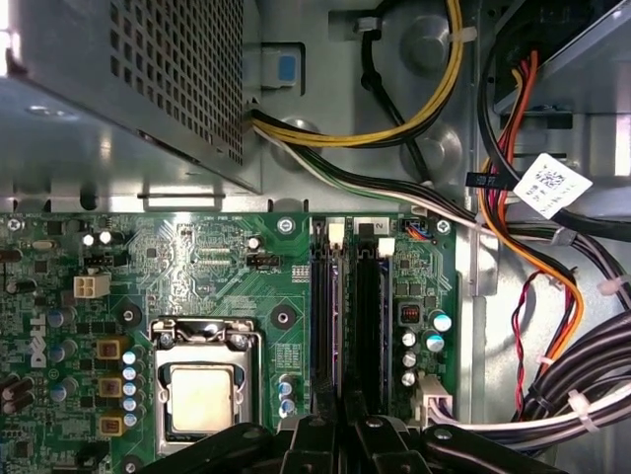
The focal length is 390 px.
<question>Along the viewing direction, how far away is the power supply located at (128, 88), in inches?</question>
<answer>2.6 inches</answer>
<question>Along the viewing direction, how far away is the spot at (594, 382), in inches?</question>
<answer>4.7 inches</answer>
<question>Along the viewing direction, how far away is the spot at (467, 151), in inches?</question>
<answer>7.4 inches</answer>
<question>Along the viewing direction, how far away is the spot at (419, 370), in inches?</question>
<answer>6.9 inches</answer>
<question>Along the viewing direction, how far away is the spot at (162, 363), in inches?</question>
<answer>7.1 inches</answer>
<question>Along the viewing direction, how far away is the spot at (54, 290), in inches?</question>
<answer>7.4 inches</answer>
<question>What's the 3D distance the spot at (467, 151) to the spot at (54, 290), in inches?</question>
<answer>8.3 inches</answer>
